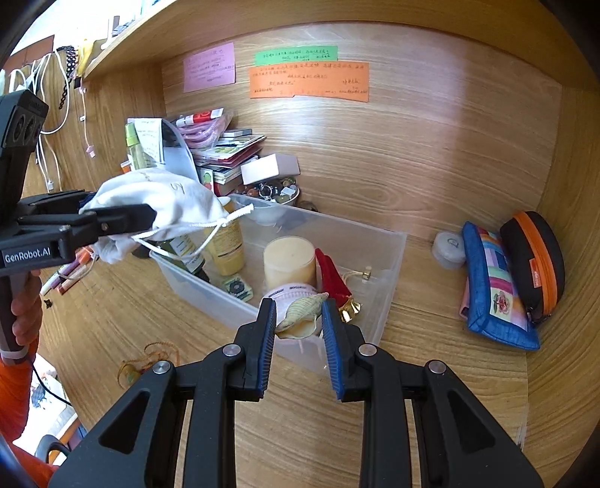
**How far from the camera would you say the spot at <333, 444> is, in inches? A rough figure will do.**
Approx. 6 in

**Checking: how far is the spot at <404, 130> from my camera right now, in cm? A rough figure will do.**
Approx. 28 cm

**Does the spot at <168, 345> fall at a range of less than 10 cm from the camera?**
No

